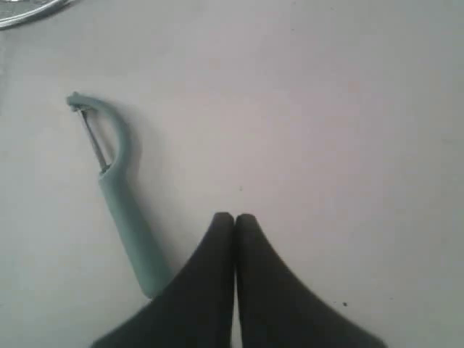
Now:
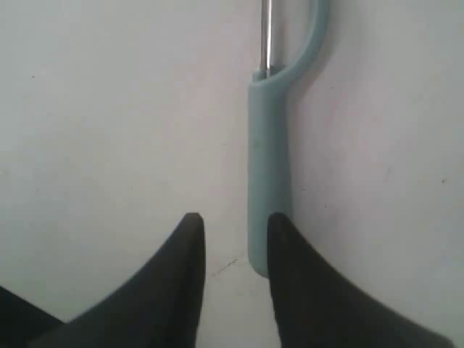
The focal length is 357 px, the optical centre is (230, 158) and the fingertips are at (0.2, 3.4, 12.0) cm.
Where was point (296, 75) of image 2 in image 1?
[122, 164]
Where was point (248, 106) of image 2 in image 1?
[102, 192]
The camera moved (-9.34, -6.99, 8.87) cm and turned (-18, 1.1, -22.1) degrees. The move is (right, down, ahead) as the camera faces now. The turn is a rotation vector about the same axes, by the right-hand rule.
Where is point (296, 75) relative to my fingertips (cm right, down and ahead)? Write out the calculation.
Same point in image 1: (122, 164)
Lens distortion: small
With the camera's turn undone = (122, 164) rotated by (18, -1.1, 22.1) degrees = (136, 4)
Shift in x = 136 − 296 = -160 px
Pixels from centre = 136 − 230 = -94 px
Depth = (focal length × move right − pixels from centre × move ahead) / shift = (357 × (-9.34) − (-94) × 8.87) / (-160) = (-3334.38 − (-833.78)) / (-160) = -2500.6 / (-160) = 15.6 cm
Right of the camera = (x − centre x) × depth / focal length = (296 − 230) × 15.6 / 357 = 2.9 cm
Down from the camera = (y − centre y) × depth / focal length = (75 − 158) × 15.6 / 357 = -3.6 cm
From the fingertips = (right, down, depth) − fingertips = (2.9, -3.6, 15.6) − (0.2, 3.4, 12.0) = (2.7, -7.0, 3.6) cm
Between the fingers? no
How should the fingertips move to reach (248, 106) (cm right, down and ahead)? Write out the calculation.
Same point in image 1: (102, 192)
Lens distortion: small
With the camera's turn undone = (102, 192) rotated by (18, -1.1, 22.1) degrees = (107, 26)
Shift in x = 107 − 248 = -141 px
Pixels from centre = 107 − 230 = -123 px
Depth = (focal length × move right − pixels from centre × move ahead) / shift = (357 × (-9.34) − (-123) × 8.87) / (-141) = (-3334.38 − (-1091.01)) / (-141) = -2243.37 / (-141) = 15.9 cm
Right of the camera = (x − centre x) × depth / focal length = (248 − 230) × 15.9 / 357 = 0.8 cm
Down from the camera = (y − centre y) × depth / focal length = (106 − 158) × 15.9 / 357 = -2.3 cm
From the fingertips = (right, down, depth) − fingertips = (0.8, -2.3, 15.9) − (0.2, 3.4, 12.0) = (0.6, -5.7, 3.9) cm
Between the fingers? no
